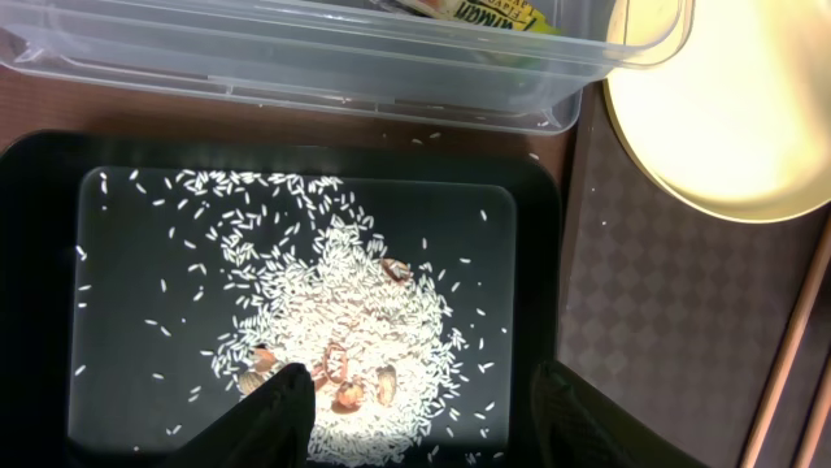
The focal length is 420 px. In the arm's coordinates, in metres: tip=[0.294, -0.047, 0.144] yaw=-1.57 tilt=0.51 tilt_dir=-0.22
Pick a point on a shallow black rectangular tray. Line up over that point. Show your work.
Shallow black rectangular tray: pixel (47, 163)
Where the gripper would land: (385, 303)
Error right in the picture ≈ -0.169 m
Error up in the picture ≈ 0.071 m
Picture right, in the arm's axes = (cos(yaw), sin(yaw)) = (cos(-1.57), sin(-1.57)) = (0.001, -1.000)
Picture up, in the arm's axes = (-sin(yaw), cos(yaw)) = (1.000, 0.001)
Move = error right * picture right + error up * picture up = -0.169 * (0.001, -1.000) + 0.071 * (1.000, 0.001) = (0.071, 0.169) m
Goal = tip + move = (0.294, -0.047) + (0.071, 0.169) = (0.365, 0.122) m
Length of the move = sqrt(0.071^2 + 0.169^2) = 0.183 m
Lined up before the move (within 0.02 m)? 0.183 >= 0.02, so no
